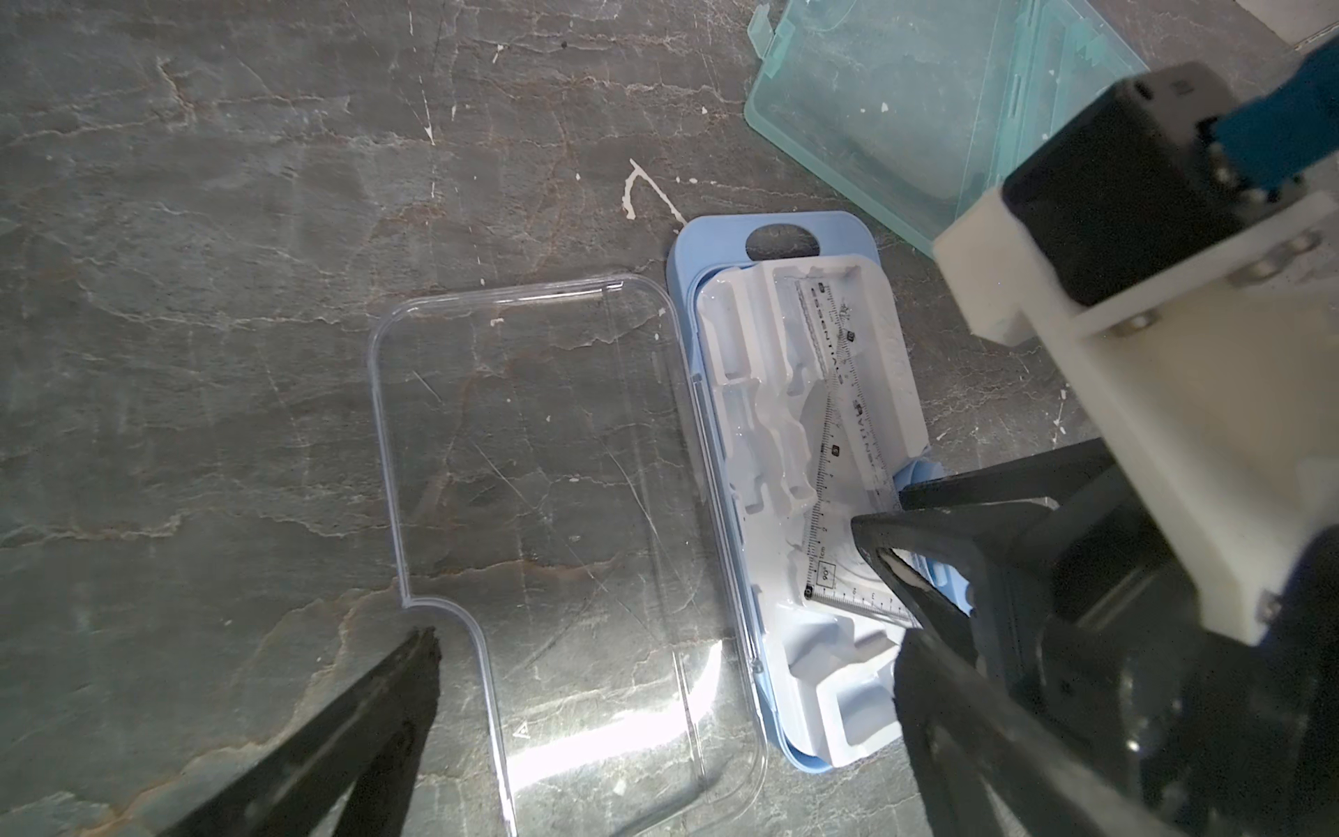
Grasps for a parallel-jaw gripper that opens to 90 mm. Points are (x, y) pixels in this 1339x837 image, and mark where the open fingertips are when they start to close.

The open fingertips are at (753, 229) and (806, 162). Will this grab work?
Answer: No

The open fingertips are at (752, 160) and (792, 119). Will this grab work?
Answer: Yes

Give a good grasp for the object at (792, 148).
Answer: [[757, 161], [789, 120]]

